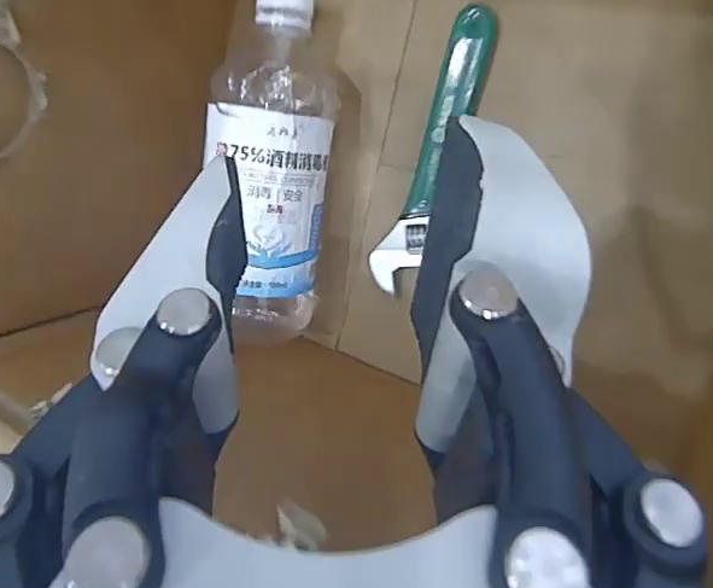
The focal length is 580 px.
**Tell me if the wrench @ 451,73 is beyond 20 cm from the camera.**
Yes

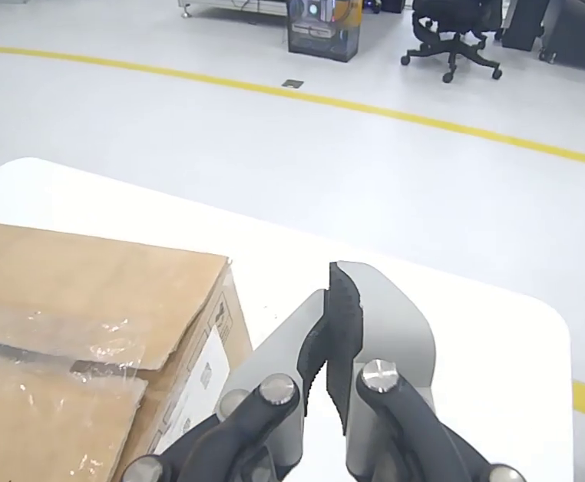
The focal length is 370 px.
**Tell me if the black office chair @ 458,16 is beyond 130 cm from the camera.**
Yes

